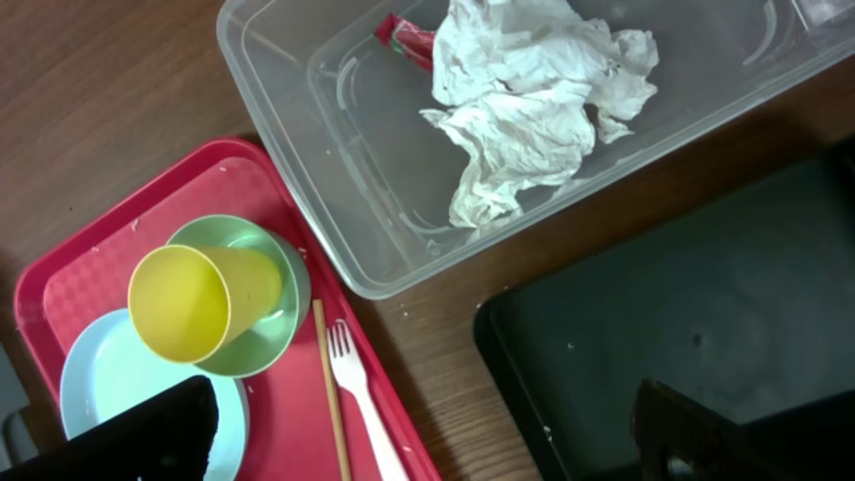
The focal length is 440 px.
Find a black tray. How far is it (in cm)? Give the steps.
Pixel: (708, 307)
Endpoints: (658, 227), (745, 423)
Size in the image = sqrt((745 - 658)^2 + (423 - 227)^2) = 214 px
True size: about 14.6 cm
Depth = focal length * true size / size in the image = 440 * 14.6 / 214 = 30.0 cm
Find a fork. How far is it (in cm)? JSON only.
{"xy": [349, 369], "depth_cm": 33.8}
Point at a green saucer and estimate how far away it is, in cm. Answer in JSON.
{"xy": [254, 352], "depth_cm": 32.6}
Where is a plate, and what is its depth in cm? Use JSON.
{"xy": [116, 373], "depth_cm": 39.1}
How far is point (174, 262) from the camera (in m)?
0.288
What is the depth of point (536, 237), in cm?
31.3
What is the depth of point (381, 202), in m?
0.328
